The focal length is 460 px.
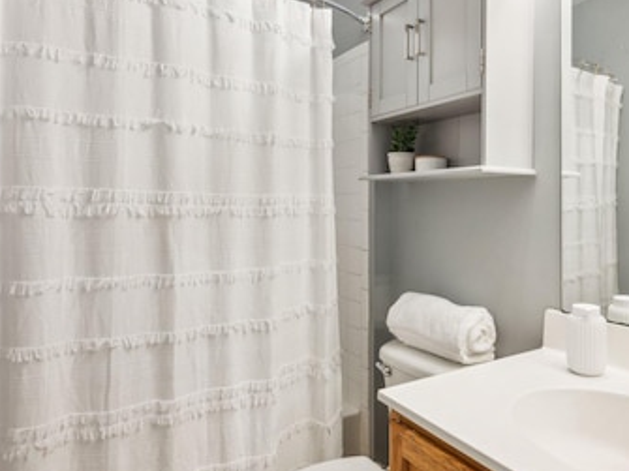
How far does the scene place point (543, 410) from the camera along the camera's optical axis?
3.08ft

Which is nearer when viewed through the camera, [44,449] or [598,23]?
[598,23]

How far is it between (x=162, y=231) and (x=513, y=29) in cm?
116

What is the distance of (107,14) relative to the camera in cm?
135

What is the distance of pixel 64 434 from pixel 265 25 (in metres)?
1.32

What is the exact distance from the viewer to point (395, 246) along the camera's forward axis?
6.29 feet

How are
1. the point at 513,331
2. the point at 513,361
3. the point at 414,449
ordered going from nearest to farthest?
the point at 414,449 → the point at 513,361 → the point at 513,331

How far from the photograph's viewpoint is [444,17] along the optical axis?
1.30 m

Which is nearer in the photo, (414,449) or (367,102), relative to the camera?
(414,449)

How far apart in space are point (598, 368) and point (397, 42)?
1147 mm

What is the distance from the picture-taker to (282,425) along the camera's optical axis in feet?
5.43

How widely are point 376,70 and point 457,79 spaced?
444mm

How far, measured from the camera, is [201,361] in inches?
59.0

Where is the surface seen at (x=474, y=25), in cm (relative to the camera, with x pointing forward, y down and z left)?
(119, -58, -44)

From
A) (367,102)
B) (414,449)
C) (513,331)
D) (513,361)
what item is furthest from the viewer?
(367,102)

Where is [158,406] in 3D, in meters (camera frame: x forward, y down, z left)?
(1.45, 0.48, 0.43)

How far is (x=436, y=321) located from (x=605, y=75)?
836 millimetres

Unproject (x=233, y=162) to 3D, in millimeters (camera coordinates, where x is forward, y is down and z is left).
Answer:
(1505, -234, 237)

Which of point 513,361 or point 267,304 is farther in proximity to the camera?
point 267,304

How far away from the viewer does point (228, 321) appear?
1511mm

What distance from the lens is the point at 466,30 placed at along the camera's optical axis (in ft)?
3.98

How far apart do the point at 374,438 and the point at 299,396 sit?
0.45 m

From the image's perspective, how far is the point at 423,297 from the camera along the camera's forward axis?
1.55 metres
